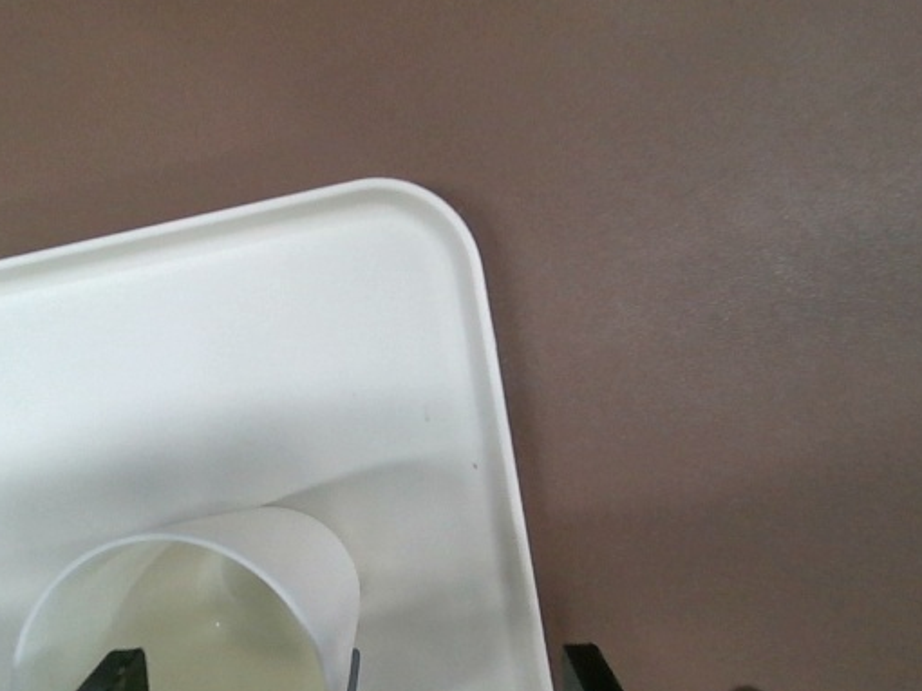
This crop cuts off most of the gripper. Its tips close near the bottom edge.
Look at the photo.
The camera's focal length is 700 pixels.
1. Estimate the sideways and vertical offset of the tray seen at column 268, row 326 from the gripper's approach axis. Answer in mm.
32 mm to the left; 77 mm up
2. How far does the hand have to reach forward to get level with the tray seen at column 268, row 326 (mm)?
77 mm
